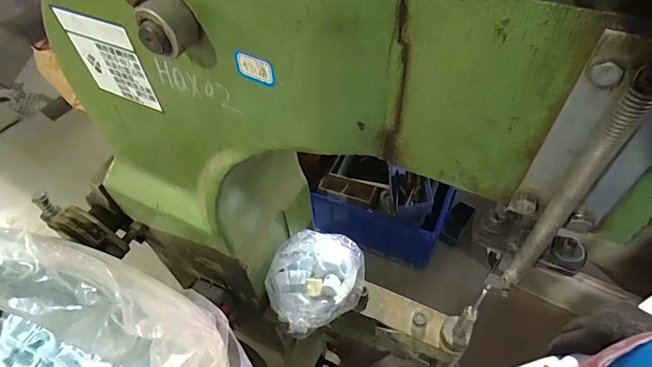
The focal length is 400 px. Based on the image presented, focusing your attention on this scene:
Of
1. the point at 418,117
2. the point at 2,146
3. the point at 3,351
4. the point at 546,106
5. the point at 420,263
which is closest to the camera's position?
the point at 546,106

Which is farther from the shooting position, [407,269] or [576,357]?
[407,269]

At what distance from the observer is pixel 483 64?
7.18 inches

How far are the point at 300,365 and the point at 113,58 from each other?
998 millimetres

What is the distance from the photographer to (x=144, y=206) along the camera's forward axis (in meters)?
0.485

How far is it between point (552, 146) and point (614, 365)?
147 mm

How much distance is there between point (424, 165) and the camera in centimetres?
25.0

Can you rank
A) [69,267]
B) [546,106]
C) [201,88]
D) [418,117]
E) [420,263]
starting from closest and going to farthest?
[546,106]
[418,117]
[201,88]
[69,267]
[420,263]

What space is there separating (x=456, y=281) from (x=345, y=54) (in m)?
1.593

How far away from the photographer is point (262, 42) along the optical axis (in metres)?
0.218

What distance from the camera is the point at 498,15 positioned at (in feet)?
0.537

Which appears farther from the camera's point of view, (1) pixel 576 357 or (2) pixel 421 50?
(1) pixel 576 357

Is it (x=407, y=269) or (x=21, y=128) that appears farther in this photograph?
(x=21, y=128)

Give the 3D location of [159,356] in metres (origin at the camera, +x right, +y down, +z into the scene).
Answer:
(-0.135, 0.141, 0.327)

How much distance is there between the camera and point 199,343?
329 mm

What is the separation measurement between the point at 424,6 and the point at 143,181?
0.385 metres

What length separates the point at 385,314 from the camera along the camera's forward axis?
0.537 meters

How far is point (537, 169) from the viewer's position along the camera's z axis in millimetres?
208

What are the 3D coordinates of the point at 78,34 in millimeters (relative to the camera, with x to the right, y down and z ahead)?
(-189, -114, 308)

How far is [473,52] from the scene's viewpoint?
0.592 ft

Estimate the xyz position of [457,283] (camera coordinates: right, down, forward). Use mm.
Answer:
(533, 406, 1642)

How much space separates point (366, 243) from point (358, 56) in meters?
1.498

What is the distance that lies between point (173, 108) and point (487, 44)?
24.3 cm
